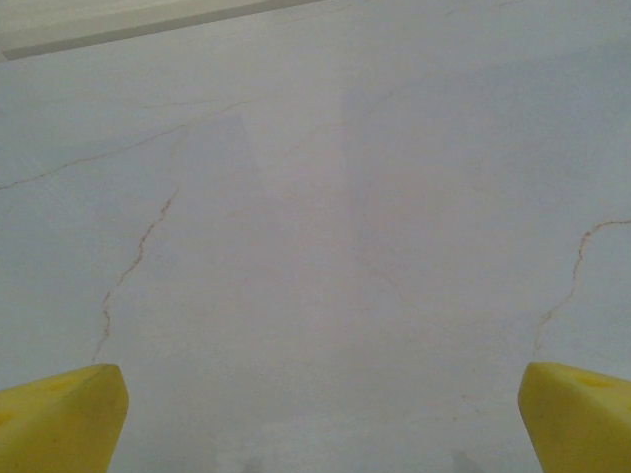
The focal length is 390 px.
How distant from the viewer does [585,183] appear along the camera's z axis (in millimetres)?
192

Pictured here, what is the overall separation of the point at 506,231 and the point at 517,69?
0.138 meters

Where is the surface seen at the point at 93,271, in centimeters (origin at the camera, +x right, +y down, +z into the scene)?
(-11.1, 1.8, 19.6)

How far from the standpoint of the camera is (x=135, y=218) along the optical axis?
215 millimetres

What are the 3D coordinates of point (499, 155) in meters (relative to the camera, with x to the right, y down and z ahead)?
(0.099, -0.044, 0.211)

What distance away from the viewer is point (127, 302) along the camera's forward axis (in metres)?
0.182

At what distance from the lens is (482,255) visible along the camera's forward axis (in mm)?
175

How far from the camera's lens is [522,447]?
0.129m

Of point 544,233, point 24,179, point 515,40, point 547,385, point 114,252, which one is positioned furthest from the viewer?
point 515,40

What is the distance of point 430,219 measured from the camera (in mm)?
190

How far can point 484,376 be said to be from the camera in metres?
0.144

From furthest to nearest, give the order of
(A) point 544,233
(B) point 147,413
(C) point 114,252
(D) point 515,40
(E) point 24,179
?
(D) point 515,40 > (E) point 24,179 > (C) point 114,252 > (A) point 544,233 > (B) point 147,413

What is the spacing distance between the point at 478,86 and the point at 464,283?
148 mm

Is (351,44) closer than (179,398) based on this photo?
No

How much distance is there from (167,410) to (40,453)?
8.8 cm

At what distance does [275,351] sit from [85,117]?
0.775ft

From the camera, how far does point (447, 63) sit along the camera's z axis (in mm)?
270

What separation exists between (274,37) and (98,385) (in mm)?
310

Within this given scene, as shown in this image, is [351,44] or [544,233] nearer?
[544,233]

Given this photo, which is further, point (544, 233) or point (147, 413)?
point (544, 233)

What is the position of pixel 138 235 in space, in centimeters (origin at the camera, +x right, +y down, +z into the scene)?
(-9.3, -0.1, 20.7)

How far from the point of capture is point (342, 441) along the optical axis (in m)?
0.137
